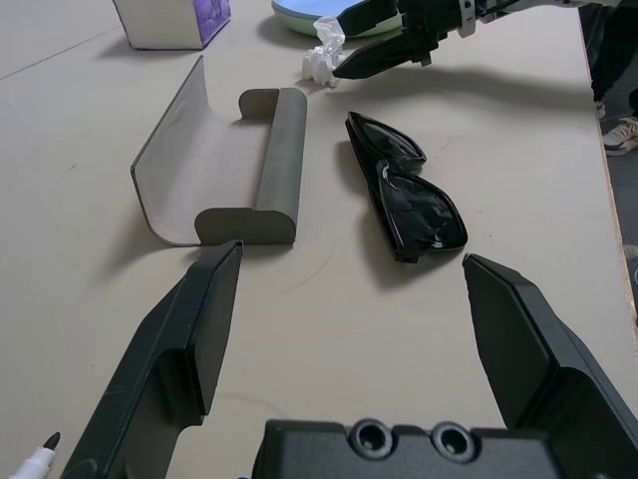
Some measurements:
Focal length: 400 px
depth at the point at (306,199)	0.26 m
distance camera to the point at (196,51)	0.46 m
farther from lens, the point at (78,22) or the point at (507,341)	the point at (78,22)
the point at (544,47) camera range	0.42 m
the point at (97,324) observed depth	0.21 m
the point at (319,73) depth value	0.38 m
